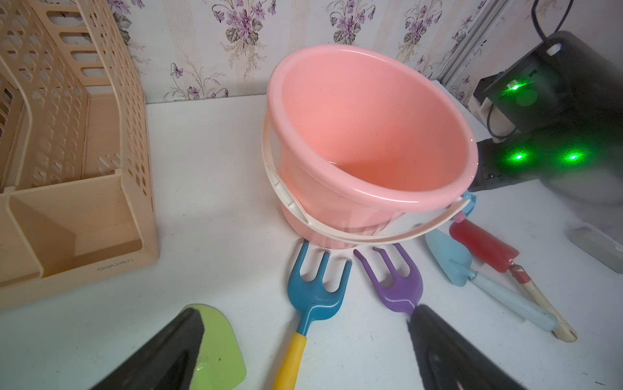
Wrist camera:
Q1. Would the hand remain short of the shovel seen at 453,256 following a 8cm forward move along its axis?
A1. yes

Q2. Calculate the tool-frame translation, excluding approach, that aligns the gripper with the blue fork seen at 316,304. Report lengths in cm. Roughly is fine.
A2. right by 1, then down by 14

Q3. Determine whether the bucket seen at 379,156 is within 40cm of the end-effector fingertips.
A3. yes

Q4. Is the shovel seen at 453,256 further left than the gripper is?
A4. no

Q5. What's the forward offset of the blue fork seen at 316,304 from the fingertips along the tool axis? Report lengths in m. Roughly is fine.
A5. 0.12

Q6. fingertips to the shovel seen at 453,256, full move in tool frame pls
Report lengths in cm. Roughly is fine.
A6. right by 24, then down by 16, then forward by 21

